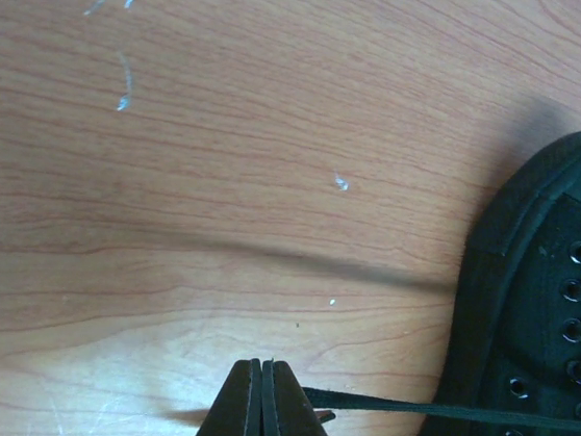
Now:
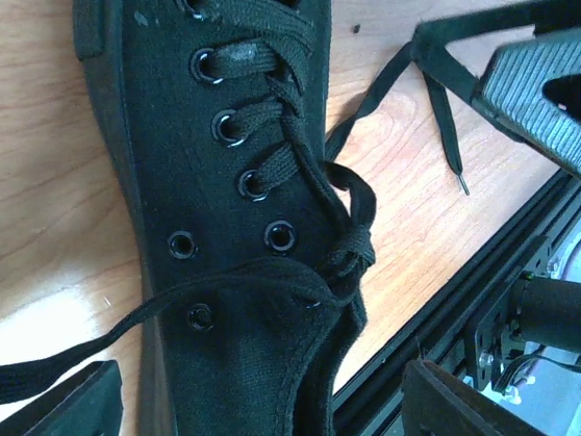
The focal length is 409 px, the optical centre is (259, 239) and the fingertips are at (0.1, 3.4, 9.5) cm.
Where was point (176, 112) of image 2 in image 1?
[544, 307]
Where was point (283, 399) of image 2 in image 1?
out of view
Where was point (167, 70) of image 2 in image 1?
[547, 282]
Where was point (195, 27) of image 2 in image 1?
[573, 266]
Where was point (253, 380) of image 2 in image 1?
out of view
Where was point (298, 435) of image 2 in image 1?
out of view
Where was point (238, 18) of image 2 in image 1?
out of view
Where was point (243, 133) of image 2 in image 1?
[580, 337]
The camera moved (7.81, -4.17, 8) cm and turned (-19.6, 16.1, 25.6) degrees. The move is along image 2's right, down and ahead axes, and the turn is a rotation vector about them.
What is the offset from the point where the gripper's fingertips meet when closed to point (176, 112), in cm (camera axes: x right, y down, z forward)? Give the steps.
Same point in image 1: (544, 307)
Lens distortion: small
Without the rotation = (544, 307) rotated by (19.6, -16.1, -25.6) degrees = (381, 75)
Parallax in x = 381 − 176 = 205 px
Pixels from centre = 381 − 259 = 122 px
Depth = (focal length × move right − pixels from centre × move ahead) ÷ parallax = (409 × 7.81 − 122 × 8) ÷ 205 = (3194.29 − 976) ÷ 205 = 2218.29 ÷ 205 = 10.8 cm
Right of the camera = (x − centre x) × depth ÷ focal length = (176 − 259) × 10.8 ÷ 409 = -2.2 cm
Down from the camera = (y − centre y) × depth ÷ focal length = (112 − 239) × 10.8 ÷ 409 = -3.4 cm
From the fingertips = (right, down, depth) − fingertips = (-2.2, -3.4, 10.8) − (0.1, 3.4, 9.5) = (-2.3, -6.8, 1.3) cm
Would the fingertips close on that exact spot? no
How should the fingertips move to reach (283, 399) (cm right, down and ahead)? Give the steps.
Same point in image 1: out of view, so can't triangulate
Estimated depth ≈ 11.2 cm
Right of the camera = (x − centre x) × depth ÷ focal length = (283 − 259) × 11.2 ÷ 409 = 0.7 cm
Down from the camera = (y − centre y) × depth ÷ focal length = (399 − 239) × 11.2 ÷ 409 = 4.4 cm
From the fingertips = (right, down, depth) − fingertips = (0.7, 4.4, 11.2) − (0.1, 3.4, 9.5) = (0.6, 1.0, 1.7) cm
Would the fingertips close on that exact spot? maybe
